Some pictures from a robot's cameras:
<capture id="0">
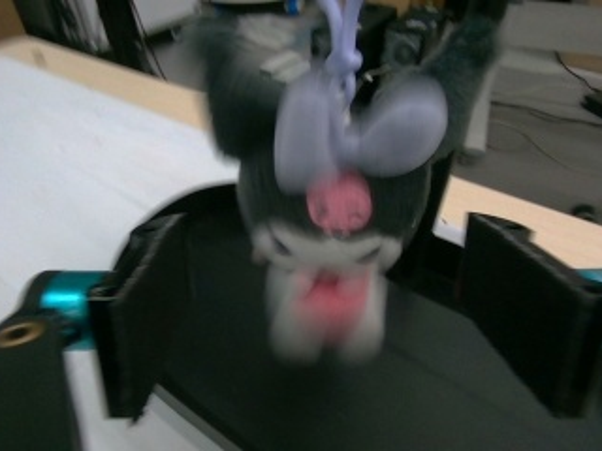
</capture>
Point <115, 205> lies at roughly thirty centimetres from the camera.
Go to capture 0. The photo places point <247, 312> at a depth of twenty-four centimetres.
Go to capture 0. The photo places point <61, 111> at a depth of forty-one centimetres.
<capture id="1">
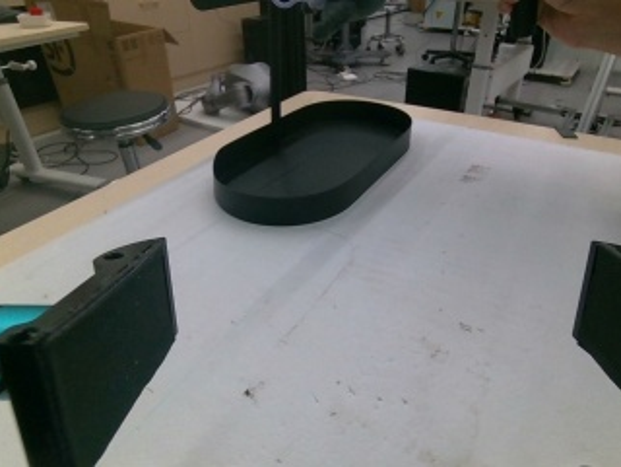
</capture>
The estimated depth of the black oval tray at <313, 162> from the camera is forty-nine centimetres.
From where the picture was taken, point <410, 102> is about two hundred twenty-one centimetres away.
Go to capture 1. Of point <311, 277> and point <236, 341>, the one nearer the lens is point <236, 341>.
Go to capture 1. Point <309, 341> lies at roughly twenty-seven centimetres from the camera.
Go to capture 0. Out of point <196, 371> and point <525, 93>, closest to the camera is point <196, 371>.
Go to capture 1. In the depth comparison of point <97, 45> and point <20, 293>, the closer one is point <20, 293>.
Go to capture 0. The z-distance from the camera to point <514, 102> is one hundred eighty-three centimetres.
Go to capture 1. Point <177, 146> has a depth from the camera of two hundred twenty-five centimetres.
